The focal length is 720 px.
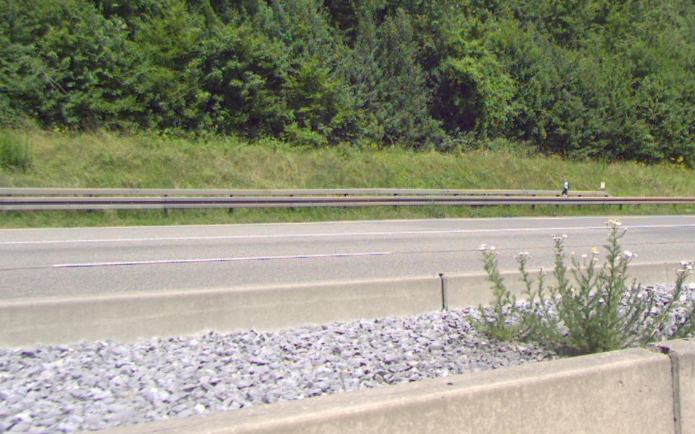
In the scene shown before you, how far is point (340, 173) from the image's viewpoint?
2724 centimetres

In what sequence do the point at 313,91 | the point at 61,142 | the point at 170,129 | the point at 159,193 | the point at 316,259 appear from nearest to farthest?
the point at 316,259 → the point at 159,193 → the point at 61,142 → the point at 170,129 → the point at 313,91

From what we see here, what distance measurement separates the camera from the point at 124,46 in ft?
94.8

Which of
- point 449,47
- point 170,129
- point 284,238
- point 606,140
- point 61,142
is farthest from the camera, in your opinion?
point 606,140

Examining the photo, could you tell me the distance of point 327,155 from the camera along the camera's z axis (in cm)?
2859

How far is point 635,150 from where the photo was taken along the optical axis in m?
42.0

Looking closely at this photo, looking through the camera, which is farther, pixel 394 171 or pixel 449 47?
pixel 449 47

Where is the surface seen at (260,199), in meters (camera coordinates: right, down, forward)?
(-2.65, -0.53, 21.90)

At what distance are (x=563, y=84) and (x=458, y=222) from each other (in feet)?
68.5

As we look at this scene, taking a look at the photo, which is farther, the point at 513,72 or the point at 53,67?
the point at 513,72

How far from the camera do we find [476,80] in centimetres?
3439

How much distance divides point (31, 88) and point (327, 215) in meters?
11.4

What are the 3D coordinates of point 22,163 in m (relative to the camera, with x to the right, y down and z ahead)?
(-9.89, -1.59, 22.25)

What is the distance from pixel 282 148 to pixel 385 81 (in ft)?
23.7

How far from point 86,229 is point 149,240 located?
296 centimetres

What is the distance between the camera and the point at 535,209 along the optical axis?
90.2 feet

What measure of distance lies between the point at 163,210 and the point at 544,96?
78.5 feet

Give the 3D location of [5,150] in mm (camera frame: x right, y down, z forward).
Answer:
(-10340, -1978, 22129)

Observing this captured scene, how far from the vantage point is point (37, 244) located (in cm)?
1291

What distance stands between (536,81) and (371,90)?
10.2 meters

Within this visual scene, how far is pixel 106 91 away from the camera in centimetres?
2683

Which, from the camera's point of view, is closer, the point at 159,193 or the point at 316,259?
the point at 316,259

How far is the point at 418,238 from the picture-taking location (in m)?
15.5
